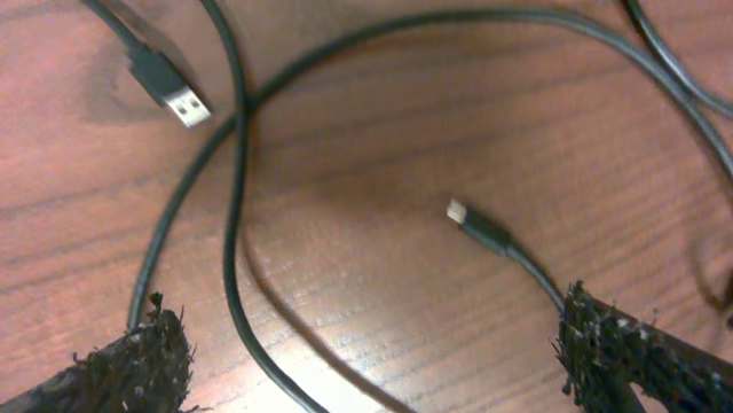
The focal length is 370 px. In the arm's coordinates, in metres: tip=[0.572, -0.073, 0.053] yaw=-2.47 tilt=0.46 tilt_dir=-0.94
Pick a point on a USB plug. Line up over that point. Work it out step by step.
USB plug: at (154, 70)
Going straight down, the gripper lands at: (361, 294)
Offset right in the image ≈ -0.081 m
Offset up in the image ≈ 0.089 m
Image right, in the arm's axes = (cos(yaw), sin(yaw)) = (cos(-2.47), sin(-2.47)) = (-0.783, -0.622)
Image up, in the arm's axes = (-sin(yaw), cos(yaw)) = (0.622, -0.783)
Move = offset right × image right + offset up × image up = -0.081 × (-0.783, -0.622) + 0.089 × (0.622, -0.783) = (0.119, -0.019) m
Goal = tip + move = (0.572, -0.073) + (0.119, -0.019) = (0.691, -0.092) m
Distance to move = √(0.119² + (-0.019)²) = 0.121 m
Lined up before the move (within 0.02 m)? 0.121 ≥ 0.02, so no
